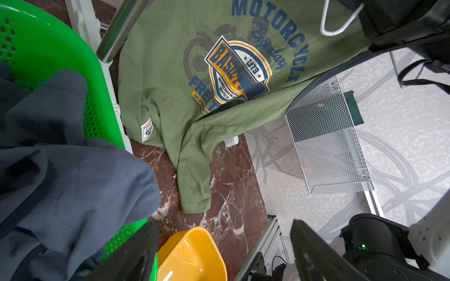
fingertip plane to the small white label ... 9.2 inches
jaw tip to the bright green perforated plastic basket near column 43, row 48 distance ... 11.9 inches
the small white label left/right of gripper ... left
